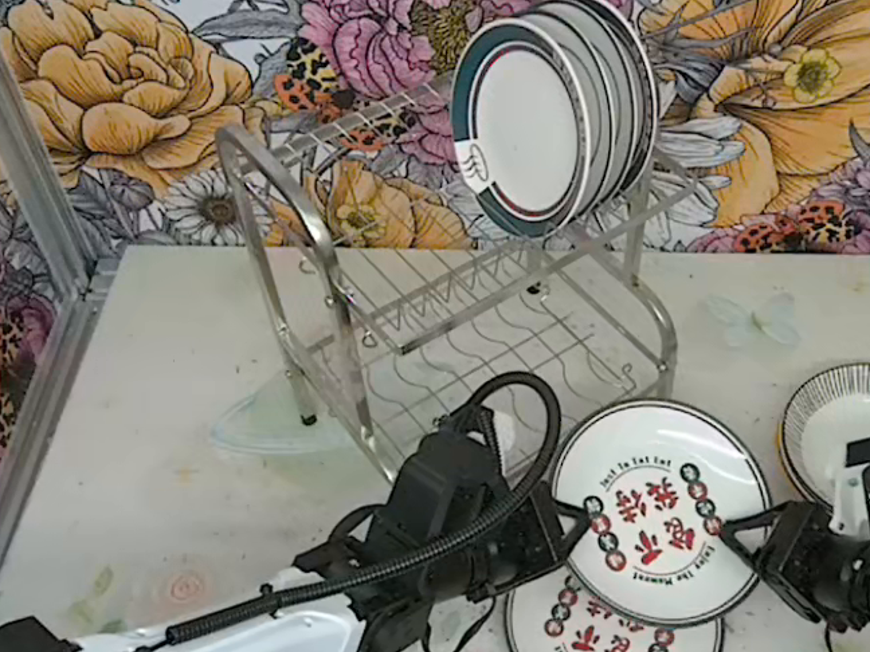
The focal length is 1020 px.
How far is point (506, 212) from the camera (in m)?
0.90
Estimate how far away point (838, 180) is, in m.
1.19
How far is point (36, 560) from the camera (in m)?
1.01
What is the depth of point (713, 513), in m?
0.88
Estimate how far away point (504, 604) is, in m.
0.93
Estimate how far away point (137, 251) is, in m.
1.26
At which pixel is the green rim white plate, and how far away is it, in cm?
(535, 132), 80.9 cm
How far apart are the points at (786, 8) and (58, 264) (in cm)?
88.7
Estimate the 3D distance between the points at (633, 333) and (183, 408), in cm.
49.2
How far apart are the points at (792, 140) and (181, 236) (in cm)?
73.7
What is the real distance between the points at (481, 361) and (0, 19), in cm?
59.4
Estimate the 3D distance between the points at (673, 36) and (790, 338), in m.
0.37
